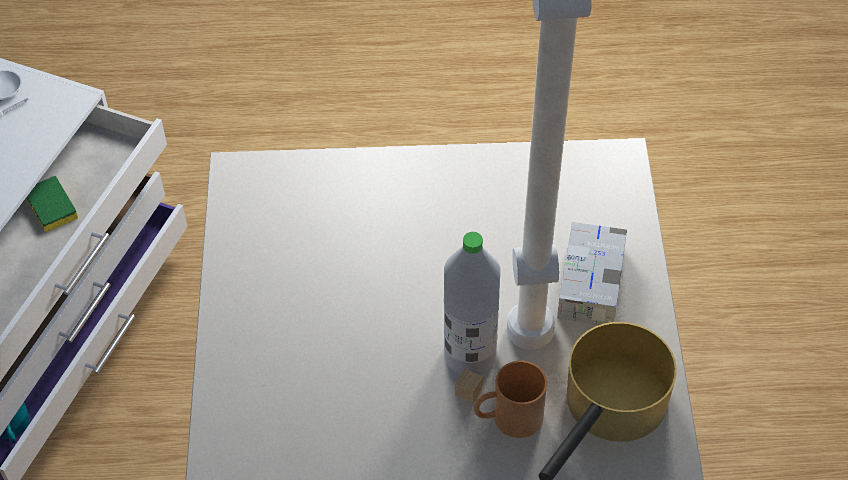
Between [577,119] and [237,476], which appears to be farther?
[577,119]

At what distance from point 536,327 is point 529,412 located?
0.187 m

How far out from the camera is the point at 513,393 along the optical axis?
2.365 m

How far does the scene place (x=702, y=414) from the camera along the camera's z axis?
3.204 metres

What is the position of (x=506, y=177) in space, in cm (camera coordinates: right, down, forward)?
(15.2, -11.5, 266.4)

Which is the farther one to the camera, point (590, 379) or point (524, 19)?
point (524, 19)

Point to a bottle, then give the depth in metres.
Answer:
(471,307), 2.245 metres

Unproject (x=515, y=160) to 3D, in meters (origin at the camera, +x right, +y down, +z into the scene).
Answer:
(0.170, -0.147, 2.689)

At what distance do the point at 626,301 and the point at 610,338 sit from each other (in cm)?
13.2

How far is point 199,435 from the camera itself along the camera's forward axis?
2336mm

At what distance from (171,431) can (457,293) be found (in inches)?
46.87

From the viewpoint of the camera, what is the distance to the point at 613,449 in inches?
90.98

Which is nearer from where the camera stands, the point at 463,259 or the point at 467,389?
the point at 463,259

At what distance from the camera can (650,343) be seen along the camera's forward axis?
7.725ft

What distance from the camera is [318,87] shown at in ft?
12.574

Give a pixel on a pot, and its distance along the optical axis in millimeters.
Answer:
[615,387], 2377 millimeters

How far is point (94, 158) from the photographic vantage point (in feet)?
10.361

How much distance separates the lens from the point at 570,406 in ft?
7.688

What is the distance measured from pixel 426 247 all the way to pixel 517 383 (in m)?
0.345
